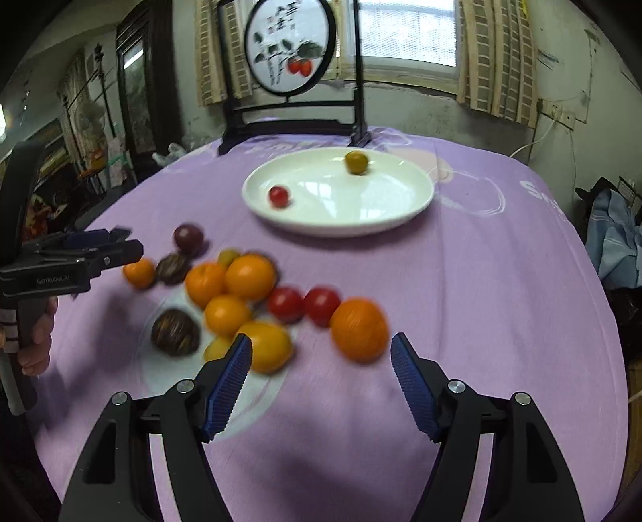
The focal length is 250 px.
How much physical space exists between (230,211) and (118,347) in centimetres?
23.3

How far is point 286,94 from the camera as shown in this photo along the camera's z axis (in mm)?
450

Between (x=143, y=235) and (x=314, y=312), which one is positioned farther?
(x=143, y=235)

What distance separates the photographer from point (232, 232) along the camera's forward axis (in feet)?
0.946

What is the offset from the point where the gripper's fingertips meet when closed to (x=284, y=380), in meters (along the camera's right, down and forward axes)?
(-0.028, 0.038, 0.033)

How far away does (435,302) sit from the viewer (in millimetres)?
199

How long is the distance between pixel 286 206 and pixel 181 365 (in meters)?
0.226

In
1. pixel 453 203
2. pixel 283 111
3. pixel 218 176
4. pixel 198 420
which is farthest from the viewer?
pixel 283 111

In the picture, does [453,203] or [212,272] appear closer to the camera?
[212,272]

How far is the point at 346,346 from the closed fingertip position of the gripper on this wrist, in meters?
0.030

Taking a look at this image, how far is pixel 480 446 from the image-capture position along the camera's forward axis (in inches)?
4.28

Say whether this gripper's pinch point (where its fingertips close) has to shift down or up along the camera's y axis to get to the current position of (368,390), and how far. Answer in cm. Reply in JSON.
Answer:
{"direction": "down", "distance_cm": 4.3}

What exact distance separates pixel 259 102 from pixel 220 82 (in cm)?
25.9

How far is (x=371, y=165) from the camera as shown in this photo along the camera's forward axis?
0.379m

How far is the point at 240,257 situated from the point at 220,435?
0.440 ft

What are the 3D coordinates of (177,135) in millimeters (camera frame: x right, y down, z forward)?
(-986, -936, 1275)

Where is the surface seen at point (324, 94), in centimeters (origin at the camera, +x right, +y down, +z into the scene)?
(1.1, -83.6, 93.8)

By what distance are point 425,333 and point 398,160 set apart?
29.4 cm

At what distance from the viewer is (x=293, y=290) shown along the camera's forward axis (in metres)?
0.189

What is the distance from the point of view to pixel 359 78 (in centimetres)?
37.5

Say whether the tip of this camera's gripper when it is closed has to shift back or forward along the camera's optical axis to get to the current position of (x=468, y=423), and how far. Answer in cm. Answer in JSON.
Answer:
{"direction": "back", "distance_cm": 7.6}

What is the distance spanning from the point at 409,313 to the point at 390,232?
110 mm

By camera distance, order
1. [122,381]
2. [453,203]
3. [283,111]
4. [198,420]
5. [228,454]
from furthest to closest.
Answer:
[283,111]
[453,203]
[122,381]
[228,454]
[198,420]

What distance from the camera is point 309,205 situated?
1.023ft

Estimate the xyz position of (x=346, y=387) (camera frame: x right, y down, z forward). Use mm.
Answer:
(17, 77, 156)

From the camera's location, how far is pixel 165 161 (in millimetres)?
1057

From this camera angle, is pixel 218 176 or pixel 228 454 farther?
pixel 218 176
